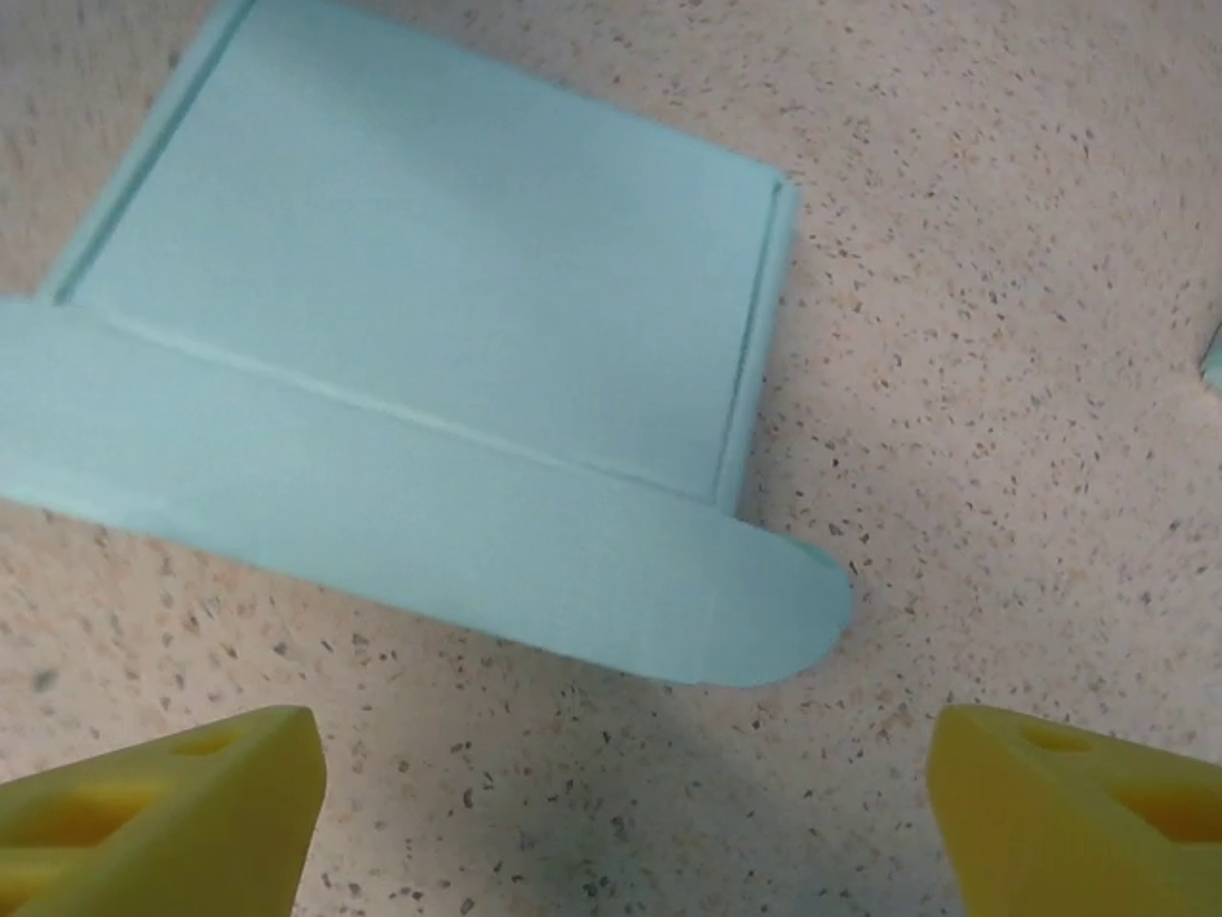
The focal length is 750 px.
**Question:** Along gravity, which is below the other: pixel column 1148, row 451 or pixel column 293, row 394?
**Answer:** Pixel column 1148, row 451

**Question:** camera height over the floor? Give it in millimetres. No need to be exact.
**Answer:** 194 millimetres

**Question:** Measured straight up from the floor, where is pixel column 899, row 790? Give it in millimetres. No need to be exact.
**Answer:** 0 millimetres

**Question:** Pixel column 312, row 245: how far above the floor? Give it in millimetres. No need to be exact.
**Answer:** 41 millimetres

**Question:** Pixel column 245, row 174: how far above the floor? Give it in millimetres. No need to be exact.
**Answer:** 41 millimetres

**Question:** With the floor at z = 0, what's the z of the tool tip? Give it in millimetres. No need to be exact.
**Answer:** 98 millimetres

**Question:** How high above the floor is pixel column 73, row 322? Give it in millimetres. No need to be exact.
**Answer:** 43 millimetres

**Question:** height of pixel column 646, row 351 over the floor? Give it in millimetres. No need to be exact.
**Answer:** 41 millimetres

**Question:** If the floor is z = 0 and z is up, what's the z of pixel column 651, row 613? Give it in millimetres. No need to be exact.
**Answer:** 44 millimetres

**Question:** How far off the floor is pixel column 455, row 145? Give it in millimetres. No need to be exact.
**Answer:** 40 millimetres

